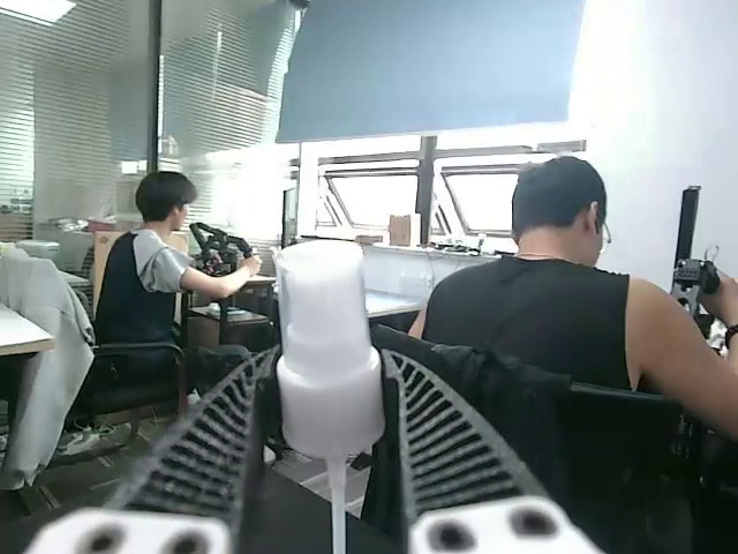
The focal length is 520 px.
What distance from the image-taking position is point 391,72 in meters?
2.544

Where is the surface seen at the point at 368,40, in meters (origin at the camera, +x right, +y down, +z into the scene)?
(0.031, -1.153, 2.632)

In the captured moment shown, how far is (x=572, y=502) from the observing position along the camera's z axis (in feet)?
2.268

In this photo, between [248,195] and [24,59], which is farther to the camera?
[248,195]

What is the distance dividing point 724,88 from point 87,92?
109.25 inches

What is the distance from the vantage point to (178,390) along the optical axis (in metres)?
2.049

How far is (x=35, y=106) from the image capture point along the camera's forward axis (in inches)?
99.05

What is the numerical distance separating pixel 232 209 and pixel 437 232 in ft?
4.275

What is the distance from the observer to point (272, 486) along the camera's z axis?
0.665 meters

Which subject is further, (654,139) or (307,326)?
(654,139)

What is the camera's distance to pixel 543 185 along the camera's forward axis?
94.6 cm

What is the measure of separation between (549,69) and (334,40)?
1220 mm

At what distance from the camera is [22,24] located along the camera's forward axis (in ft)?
8.038

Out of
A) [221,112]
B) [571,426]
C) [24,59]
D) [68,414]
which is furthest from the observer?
[221,112]

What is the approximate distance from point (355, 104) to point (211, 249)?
1.101 meters

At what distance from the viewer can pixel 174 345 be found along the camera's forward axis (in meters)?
2.019

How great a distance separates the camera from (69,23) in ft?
8.404

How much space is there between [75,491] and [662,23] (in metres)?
2.778

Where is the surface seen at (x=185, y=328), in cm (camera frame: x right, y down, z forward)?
(-78.2, 25.3, 231.4)

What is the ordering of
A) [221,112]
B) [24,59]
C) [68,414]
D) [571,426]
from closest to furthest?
1. [571,426]
2. [68,414]
3. [24,59]
4. [221,112]

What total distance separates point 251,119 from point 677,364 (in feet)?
9.734

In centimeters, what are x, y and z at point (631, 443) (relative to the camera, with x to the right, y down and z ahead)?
(34.4, 22.1, 67.2)

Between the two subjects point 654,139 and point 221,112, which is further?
point 221,112
